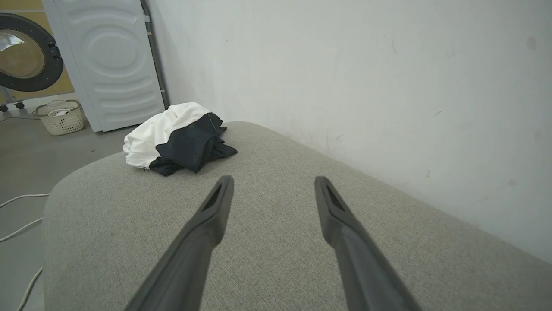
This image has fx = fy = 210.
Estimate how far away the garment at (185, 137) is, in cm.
39.1
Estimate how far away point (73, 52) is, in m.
1.138
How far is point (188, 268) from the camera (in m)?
0.065
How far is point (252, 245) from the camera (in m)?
0.257
